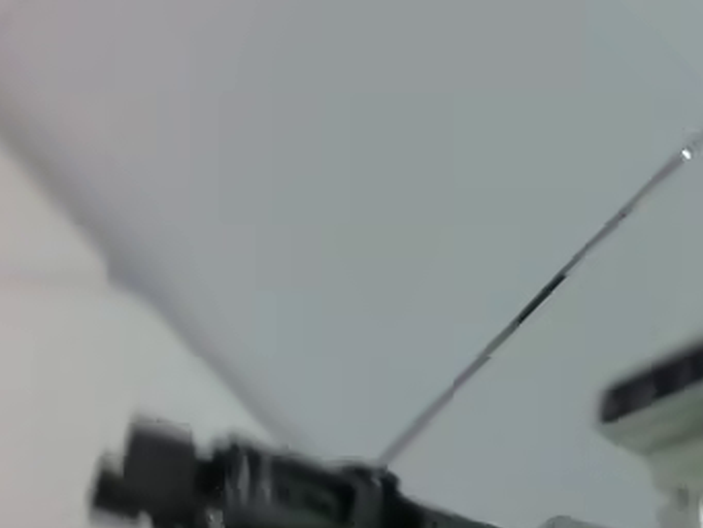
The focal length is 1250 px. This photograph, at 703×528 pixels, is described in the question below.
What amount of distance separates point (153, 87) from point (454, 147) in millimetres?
190

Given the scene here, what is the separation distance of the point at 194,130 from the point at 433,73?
151 mm

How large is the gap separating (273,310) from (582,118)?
216 millimetres

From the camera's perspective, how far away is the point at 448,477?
731 mm

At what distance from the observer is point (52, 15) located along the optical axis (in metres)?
0.796

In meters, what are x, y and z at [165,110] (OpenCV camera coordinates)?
(-0.112, -0.093, 0.779)

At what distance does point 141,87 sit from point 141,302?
0.429 feet

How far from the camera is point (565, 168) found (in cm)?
71.4

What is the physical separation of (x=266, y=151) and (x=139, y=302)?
0.125m

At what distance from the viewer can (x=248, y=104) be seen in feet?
2.511

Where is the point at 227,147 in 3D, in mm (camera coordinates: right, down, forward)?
(-74, -70, 770)

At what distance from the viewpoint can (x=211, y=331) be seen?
0.774 metres

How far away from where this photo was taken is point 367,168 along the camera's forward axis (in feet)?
2.447

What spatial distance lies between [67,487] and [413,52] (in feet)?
1.094

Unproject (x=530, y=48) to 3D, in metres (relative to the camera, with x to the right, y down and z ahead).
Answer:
(0.102, -0.123, 0.719)

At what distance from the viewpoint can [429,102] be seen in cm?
73.5

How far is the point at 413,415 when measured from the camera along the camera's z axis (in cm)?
73.8

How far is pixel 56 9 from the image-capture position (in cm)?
79.5
